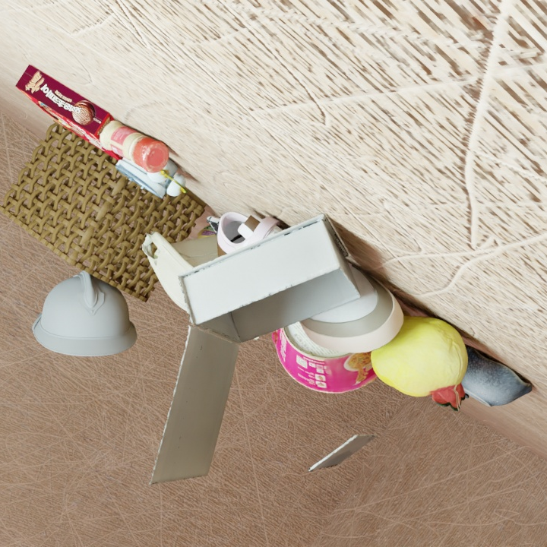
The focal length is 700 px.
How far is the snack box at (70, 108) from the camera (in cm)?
100.9
